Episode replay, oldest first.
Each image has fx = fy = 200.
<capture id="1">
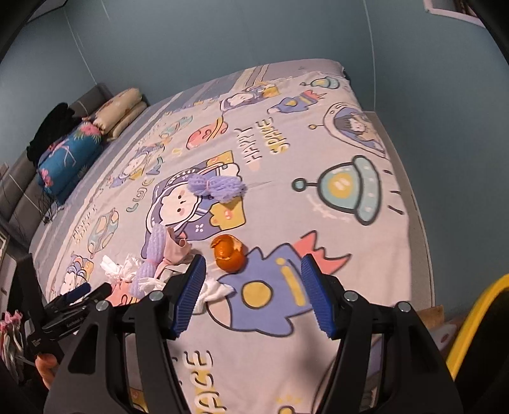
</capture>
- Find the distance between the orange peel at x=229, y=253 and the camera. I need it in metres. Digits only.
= 0.287
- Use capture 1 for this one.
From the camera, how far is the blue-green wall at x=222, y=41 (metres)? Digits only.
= 1.074
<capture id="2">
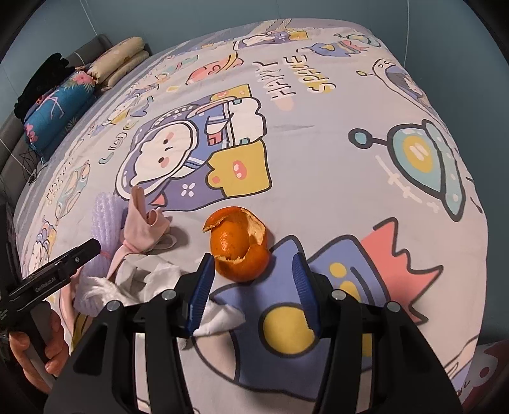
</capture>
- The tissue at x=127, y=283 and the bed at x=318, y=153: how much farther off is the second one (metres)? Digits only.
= 0.047
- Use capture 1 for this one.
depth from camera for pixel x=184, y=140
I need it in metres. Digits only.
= 0.645
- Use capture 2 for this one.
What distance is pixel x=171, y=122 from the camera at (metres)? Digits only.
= 0.309
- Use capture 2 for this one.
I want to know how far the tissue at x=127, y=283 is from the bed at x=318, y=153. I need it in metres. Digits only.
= 0.233
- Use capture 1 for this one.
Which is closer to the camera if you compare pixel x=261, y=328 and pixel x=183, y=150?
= pixel x=261, y=328
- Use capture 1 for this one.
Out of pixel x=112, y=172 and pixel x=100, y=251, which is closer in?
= pixel x=100, y=251
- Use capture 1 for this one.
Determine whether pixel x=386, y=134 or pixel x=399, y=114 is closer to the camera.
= pixel x=399, y=114
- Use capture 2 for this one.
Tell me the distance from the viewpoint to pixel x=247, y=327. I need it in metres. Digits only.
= 0.132
